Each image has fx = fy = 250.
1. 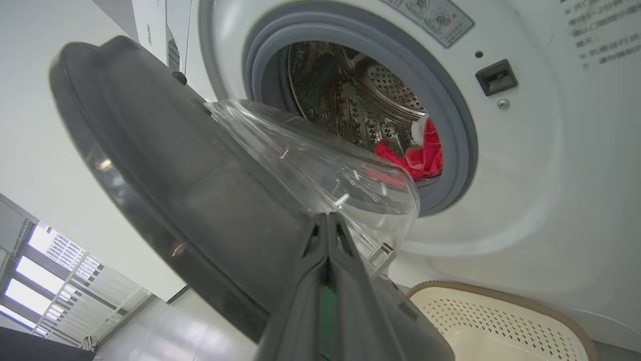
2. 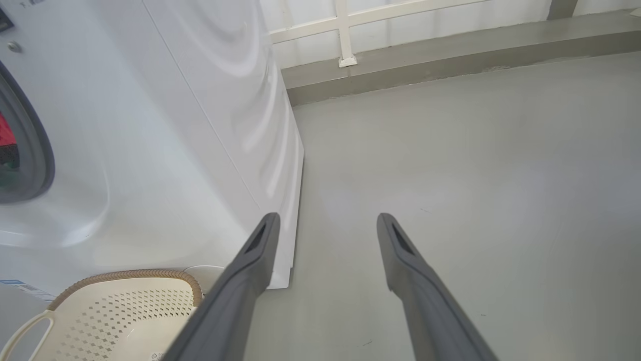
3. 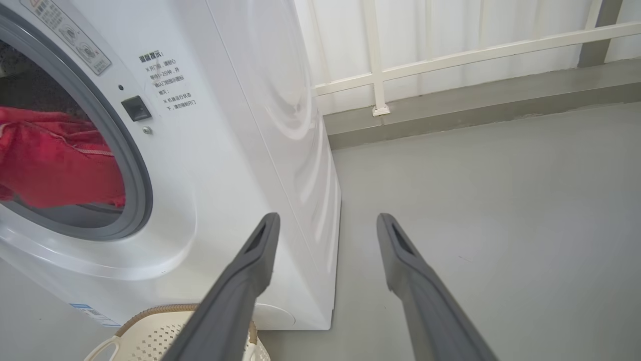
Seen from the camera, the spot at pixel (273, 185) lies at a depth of 0.283 m.
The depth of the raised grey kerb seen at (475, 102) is 0.882 m.
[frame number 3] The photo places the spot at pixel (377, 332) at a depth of 0.426 m.
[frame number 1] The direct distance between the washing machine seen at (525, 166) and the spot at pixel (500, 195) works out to 0.047 m.
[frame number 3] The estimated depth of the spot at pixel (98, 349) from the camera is 0.379 m.
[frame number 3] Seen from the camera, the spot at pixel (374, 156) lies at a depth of 0.877 m.
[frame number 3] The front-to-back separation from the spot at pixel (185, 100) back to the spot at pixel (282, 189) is 0.105 m.
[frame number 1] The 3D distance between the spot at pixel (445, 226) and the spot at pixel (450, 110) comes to 0.188 m.
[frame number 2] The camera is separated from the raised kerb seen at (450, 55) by 0.822 m.
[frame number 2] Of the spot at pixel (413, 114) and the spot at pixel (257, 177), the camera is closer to the spot at pixel (257, 177).
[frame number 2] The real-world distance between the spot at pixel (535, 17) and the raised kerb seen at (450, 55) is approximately 0.452 m.
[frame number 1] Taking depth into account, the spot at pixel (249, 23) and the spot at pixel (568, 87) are 0.268 m apart.
